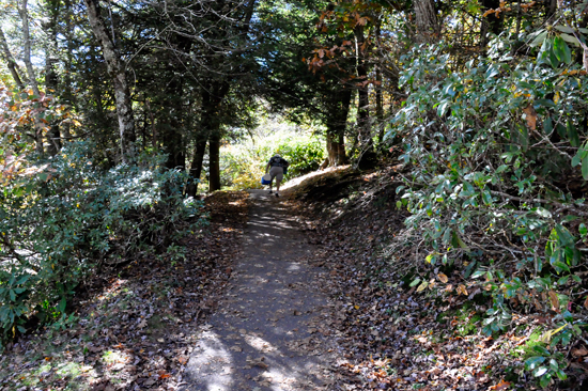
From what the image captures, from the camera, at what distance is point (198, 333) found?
5853 millimetres

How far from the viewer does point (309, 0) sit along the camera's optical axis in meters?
12.2

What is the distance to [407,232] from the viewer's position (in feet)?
17.1

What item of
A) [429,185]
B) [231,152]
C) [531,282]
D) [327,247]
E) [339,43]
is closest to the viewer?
[531,282]

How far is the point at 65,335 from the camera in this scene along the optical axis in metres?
5.91

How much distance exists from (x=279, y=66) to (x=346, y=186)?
4.36 meters

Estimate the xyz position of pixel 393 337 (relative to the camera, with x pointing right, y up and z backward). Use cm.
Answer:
(142, -201, -556)

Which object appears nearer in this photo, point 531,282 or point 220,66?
point 531,282

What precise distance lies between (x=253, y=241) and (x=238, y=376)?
5.42 m

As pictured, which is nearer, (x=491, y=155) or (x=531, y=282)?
(x=531, y=282)

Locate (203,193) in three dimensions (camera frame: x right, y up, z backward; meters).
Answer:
(-4.01, 0.07, -17.55)

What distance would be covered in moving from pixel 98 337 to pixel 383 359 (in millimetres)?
3985

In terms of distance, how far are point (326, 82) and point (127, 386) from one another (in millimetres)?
9514

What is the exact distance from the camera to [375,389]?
15.0 ft

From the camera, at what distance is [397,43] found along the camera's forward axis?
716 centimetres

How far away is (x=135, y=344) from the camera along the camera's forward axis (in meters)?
5.45

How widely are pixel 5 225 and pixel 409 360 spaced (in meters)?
6.77

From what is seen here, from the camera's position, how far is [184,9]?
8.29 metres

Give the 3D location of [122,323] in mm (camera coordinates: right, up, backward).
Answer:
(-2573, -1917, -5939)

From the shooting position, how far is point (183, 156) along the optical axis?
11706mm

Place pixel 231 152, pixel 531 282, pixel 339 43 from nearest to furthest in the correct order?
1. pixel 531 282
2. pixel 339 43
3. pixel 231 152

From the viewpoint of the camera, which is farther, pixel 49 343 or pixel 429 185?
pixel 49 343

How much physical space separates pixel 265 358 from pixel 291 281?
256 centimetres
